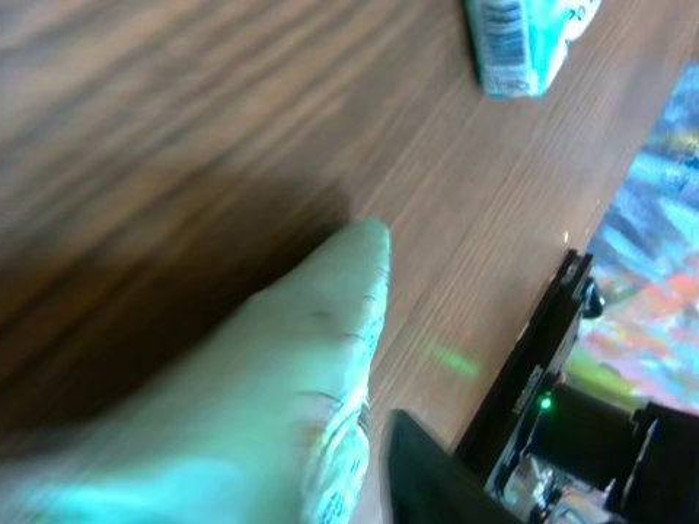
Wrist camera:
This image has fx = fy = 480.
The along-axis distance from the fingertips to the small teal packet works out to 9.7 cm.
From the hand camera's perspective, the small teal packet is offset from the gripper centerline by 7.3 cm up.
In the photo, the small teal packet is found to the right of the gripper.
